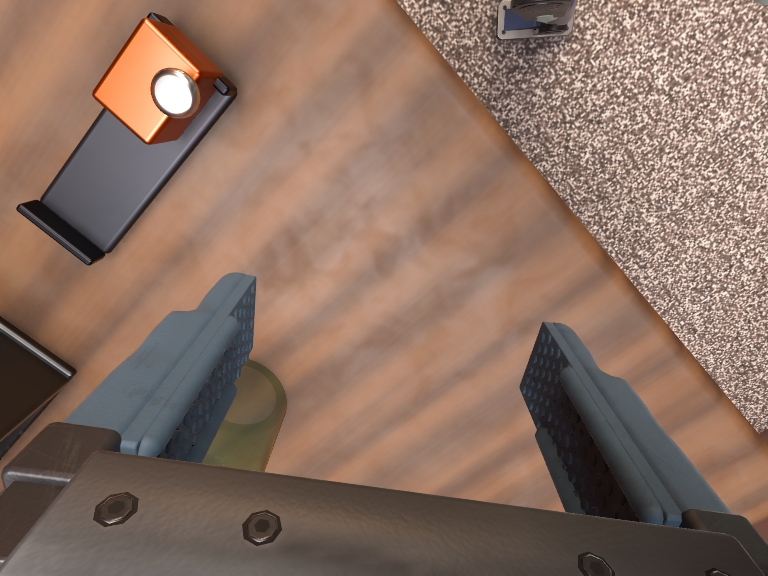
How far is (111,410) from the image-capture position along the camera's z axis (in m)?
0.08

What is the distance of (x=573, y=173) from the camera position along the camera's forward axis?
1.10 m

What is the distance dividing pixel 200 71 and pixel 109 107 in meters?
0.05

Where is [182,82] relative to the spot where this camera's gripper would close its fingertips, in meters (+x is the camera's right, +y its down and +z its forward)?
(-0.096, -0.110, 0.052)

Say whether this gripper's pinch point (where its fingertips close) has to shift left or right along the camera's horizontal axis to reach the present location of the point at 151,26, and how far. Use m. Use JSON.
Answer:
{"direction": "left", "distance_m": 0.114}

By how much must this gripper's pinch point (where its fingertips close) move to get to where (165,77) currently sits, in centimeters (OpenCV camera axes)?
(-10.4, -11.2, 5.1)

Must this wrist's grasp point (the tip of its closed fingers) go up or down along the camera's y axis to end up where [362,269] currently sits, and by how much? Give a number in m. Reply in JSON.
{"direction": "up", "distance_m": 0.028}

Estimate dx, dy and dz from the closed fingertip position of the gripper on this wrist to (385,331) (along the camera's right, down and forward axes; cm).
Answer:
(-0.3, 1.6, 17.0)

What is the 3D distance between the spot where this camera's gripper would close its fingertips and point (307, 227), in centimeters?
16.2

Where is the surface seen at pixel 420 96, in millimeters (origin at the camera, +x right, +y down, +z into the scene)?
(21, -112, 262)

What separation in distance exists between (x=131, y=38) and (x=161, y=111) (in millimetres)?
40

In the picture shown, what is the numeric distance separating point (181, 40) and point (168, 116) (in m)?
0.04

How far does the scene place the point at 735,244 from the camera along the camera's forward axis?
1154 millimetres

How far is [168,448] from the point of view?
0.295 feet

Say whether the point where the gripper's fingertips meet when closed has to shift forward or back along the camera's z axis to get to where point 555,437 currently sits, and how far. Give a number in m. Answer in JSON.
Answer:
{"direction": "back", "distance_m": 0.026}

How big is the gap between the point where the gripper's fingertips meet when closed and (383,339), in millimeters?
174

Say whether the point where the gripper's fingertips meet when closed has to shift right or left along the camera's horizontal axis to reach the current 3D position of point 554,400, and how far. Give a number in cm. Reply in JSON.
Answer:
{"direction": "right", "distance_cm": 4.7}

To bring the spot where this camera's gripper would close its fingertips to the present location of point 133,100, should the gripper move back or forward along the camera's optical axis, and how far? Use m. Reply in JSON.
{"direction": "forward", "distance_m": 0.073}

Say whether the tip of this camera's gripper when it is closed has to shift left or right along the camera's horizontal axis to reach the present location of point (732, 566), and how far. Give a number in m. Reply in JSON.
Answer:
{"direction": "right", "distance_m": 0.044}

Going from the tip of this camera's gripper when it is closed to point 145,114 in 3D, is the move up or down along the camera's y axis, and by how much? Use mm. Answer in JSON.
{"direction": "up", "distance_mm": 104}
